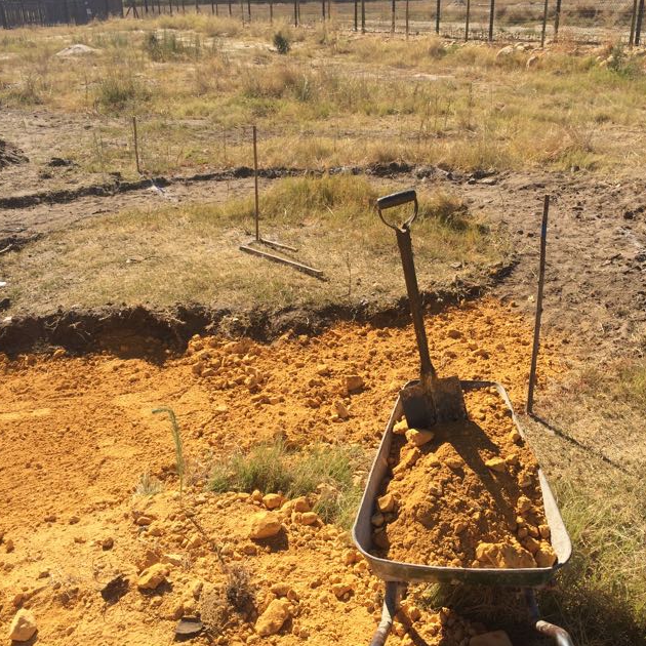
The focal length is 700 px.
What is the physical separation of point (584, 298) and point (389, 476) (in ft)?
11.1

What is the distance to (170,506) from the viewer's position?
369 centimetres

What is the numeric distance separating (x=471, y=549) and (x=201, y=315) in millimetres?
3506

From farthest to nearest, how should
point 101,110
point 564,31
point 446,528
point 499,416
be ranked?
point 564,31 > point 101,110 > point 499,416 > point 446,528

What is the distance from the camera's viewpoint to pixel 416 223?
7254mm

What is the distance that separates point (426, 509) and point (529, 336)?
3.00 m

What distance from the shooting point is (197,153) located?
10.7m

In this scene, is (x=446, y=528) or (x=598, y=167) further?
(x=598, y=167)

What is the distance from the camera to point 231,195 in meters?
8.63

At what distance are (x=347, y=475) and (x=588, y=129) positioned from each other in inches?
361

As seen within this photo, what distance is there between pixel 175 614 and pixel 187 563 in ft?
0.96

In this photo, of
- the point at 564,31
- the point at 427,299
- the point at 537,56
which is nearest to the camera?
the point at 427,299

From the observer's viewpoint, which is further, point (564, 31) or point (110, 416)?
point (564, 31)

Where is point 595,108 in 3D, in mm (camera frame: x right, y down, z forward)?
(4970, -3922, 12771)

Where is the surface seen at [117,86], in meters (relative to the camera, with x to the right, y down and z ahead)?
(-4.42, -5.08, 15.09)

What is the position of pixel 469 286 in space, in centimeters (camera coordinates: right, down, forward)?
(128, -32, 614)

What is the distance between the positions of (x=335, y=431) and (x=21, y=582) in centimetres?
199

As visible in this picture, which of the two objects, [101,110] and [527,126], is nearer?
[527,126]

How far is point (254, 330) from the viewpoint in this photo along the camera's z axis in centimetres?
561

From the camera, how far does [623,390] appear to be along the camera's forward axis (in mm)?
4637

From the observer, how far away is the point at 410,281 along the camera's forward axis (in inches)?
117

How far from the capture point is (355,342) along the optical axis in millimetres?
5492

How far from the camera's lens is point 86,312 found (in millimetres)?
5735
